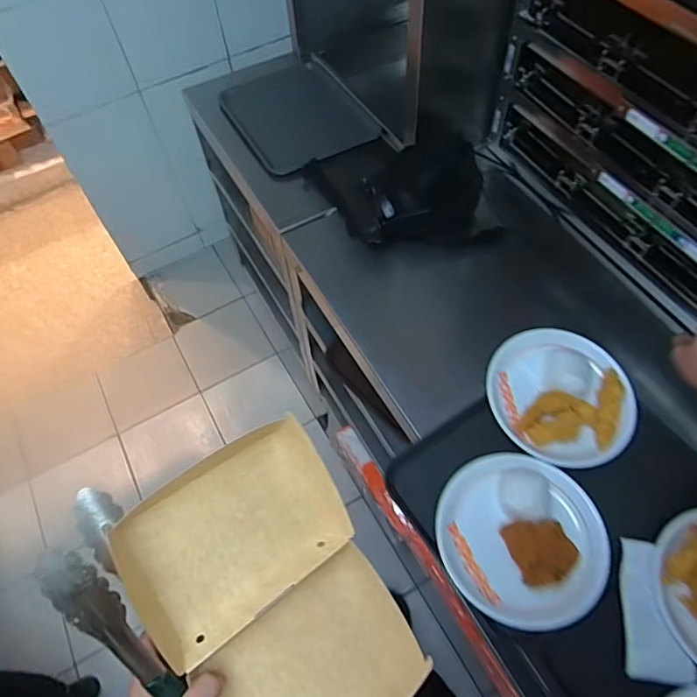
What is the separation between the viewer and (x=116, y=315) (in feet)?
6.84

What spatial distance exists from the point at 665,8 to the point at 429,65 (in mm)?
461

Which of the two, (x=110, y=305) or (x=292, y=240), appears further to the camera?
(x=110, y=305)

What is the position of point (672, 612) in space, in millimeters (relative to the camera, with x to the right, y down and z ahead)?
(408, 333, 671)

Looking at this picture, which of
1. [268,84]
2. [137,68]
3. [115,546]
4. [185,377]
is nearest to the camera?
[115,546]

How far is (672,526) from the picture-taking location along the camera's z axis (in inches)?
28.50

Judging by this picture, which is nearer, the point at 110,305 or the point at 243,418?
the point at 243,418

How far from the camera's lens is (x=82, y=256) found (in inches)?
96.52

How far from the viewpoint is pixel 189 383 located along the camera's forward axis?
1.80 meters

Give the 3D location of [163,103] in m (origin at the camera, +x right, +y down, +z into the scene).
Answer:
(-0.568, -0.750, 1.629)

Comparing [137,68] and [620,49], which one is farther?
[137,68]

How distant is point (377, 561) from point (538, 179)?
1.07 meters

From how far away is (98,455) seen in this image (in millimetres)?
1671

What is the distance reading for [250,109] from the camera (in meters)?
1.27

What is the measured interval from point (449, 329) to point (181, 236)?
1253mm

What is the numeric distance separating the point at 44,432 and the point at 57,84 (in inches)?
41.67

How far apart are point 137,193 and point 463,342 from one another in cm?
129.8

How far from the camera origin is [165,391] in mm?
1788

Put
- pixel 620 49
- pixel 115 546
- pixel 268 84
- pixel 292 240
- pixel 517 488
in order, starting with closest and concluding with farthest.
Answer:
1. pixel 115 546
2. pixel 517 488
3. pixel 620 49
4. pixel 292 240
5. pixel 268 84

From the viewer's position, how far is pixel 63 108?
1.54 metres

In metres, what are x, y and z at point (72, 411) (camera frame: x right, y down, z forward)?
(-0.922, 0.212, 1.773)

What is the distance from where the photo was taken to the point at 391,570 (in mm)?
1475

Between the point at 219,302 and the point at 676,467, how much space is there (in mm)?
1561
